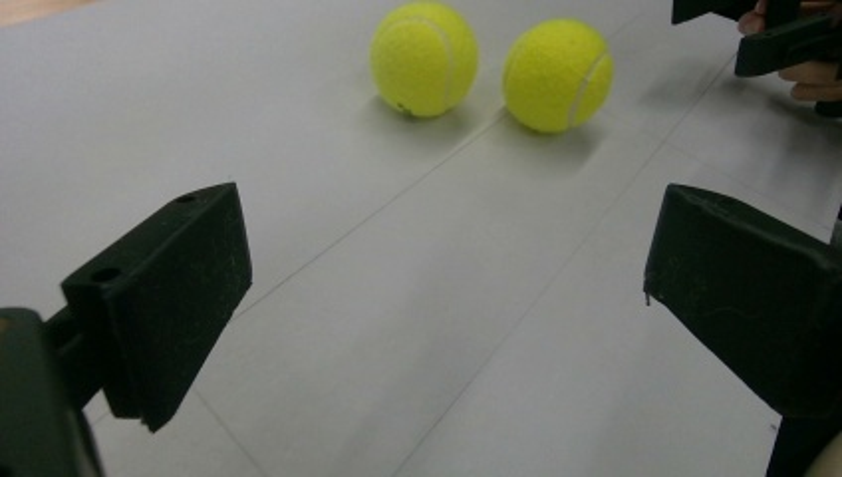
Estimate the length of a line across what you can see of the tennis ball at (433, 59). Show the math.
Actual size ≈ 6.3 cm
Endpoints: (370, 59), (477, 59)
Size in the image = 477 - 370 = 107 px
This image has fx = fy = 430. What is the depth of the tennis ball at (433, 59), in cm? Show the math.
Distance = focal length · actual size / size in the image = 430 · 6.3 / 107 = 25.3 cm
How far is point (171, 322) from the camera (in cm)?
6.9
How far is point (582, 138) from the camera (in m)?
0.290
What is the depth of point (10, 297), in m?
0.175
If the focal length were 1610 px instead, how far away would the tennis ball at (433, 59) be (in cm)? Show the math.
Distance = focal length · actual size / size in the image = 1610 · 6.3 / 107 = 94.8 cm
